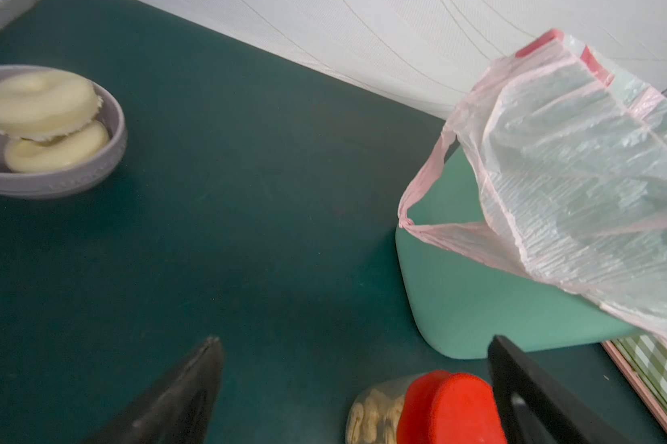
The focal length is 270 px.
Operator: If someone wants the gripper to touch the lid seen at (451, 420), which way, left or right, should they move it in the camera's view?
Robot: right
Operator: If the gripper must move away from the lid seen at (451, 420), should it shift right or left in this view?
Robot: left
